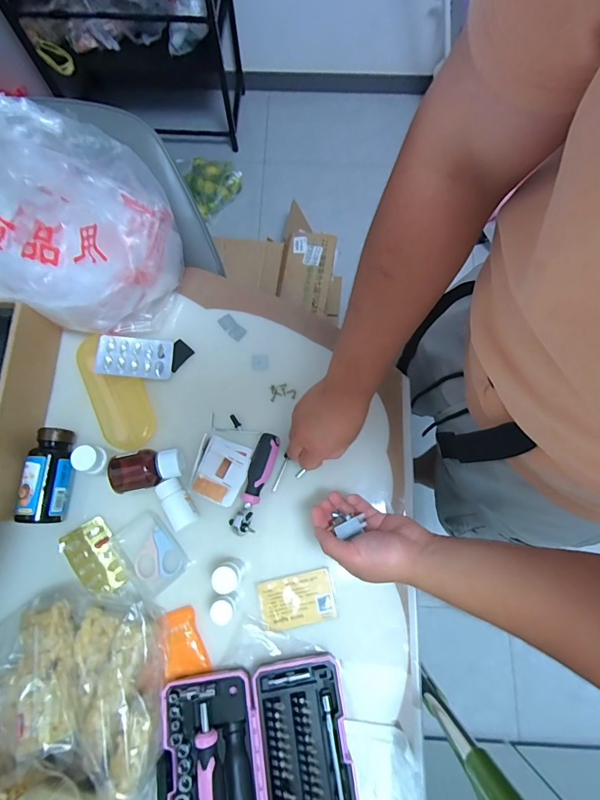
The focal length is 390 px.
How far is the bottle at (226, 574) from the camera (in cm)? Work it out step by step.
Edges: (228, 559), (228, 594)
True size ≈ 4.0 cm
Size in the image = 594 - 559 = 35 px
Distance = focal length · true size / size in the image = 390 · 4.0 / 35 = 44.6 cm
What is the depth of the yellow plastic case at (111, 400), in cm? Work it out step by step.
Edges: (94, 334), (138, 450)
True size ≈ 15.9 cm
Size in the image = √((138 - 94)² + (450 - 334)²) = 124 px
Distance = focal length · true size / size in the image = 390 · 15.9 / 124 = 50.0 cm
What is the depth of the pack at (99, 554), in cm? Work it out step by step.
Edges: (76, 527), (115, 592)
True size ≈ 8.8 cm
Size in the image = √((115 - 76)² + (592 - 527)²) = 76 px
Distance = focal length · true size / size in the image = 390 · 8.8 / 76 = 45.2 cm
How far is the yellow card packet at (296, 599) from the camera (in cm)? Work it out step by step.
Edges: (259, 609), (333, 593)
True size ≈ 8.8 cm
Size in the image = √((333 - 259)² + (609 - 593)²) = 76 px
Distance = focal length · true size / size in the image = 390 · 8.8 / 76 = 45.2 cm
